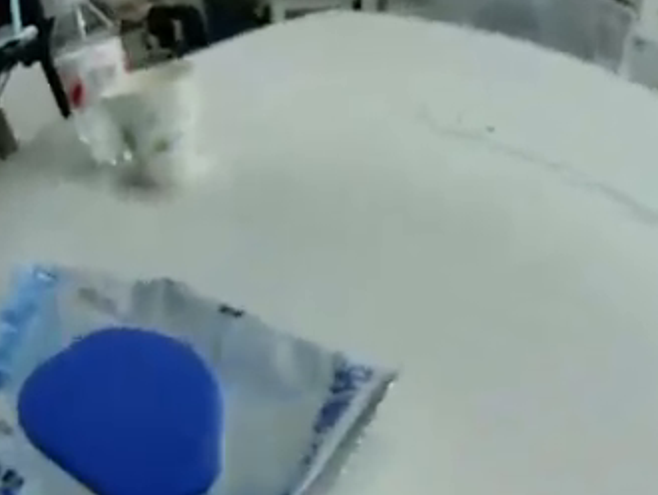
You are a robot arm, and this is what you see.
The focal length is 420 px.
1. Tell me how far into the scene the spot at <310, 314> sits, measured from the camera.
Along the camera's viewing axis, the spot at <310, 314> is 7.9 in out.
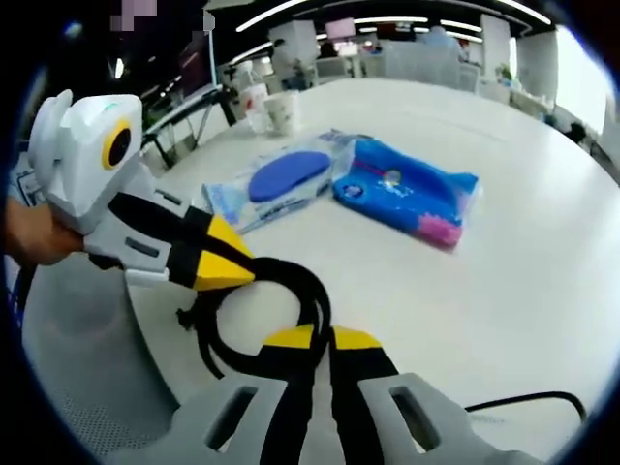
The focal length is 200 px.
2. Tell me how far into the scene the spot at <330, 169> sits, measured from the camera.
Along the camera's viewing axis, the spot at <330, 169> is 9.5 in out.
